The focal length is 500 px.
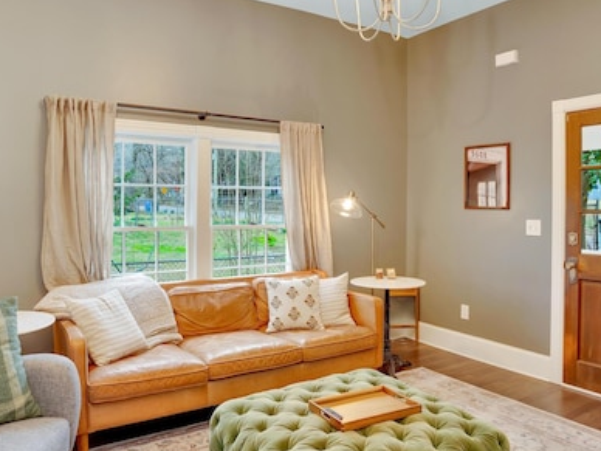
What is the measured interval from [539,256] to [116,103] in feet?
11.0

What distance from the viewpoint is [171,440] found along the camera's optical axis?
283cm

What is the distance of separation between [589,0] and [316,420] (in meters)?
3.45

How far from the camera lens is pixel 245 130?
4061 millimetres

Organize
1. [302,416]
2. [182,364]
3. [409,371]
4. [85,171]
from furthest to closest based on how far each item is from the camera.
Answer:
[409,371] → [85,171] → [182,364] → [302,416]

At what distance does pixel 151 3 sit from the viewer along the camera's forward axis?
12.0 feet

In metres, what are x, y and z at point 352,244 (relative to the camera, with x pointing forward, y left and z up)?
(4.69, -0.49, -0.18)

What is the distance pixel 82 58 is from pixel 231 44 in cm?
113

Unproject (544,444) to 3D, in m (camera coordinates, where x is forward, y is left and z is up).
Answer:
(2.73, -1.36, -1.22)

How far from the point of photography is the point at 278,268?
14.4 ft

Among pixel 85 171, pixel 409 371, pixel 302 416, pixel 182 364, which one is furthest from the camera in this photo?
pixel 409 371

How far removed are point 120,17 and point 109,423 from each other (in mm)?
2681

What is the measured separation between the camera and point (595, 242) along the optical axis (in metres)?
3.51

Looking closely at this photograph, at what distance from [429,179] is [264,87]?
5.93 feet

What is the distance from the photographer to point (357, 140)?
4649mm

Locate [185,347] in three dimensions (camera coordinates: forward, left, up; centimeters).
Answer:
(322, 74, -79)

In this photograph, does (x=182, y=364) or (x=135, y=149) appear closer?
(x=182, y=364)

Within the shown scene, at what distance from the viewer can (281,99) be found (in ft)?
13.9

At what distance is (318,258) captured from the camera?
4288 mm

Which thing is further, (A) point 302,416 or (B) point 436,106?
(B) point 436,106

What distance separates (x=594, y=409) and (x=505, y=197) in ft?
5.60

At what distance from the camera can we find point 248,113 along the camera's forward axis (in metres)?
4.08
